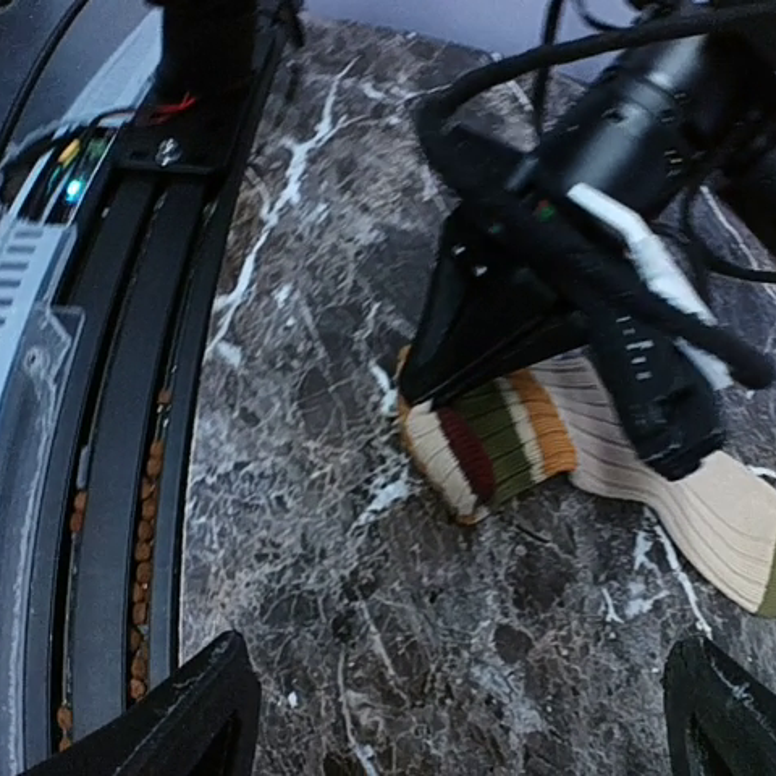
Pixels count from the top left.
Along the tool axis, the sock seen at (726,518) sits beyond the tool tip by 14.9 centimetres.
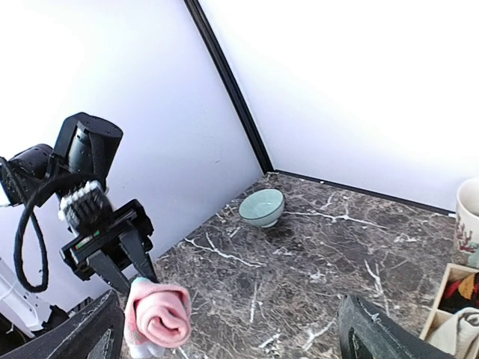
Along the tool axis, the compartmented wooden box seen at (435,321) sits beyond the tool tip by 5.8 centimetres.
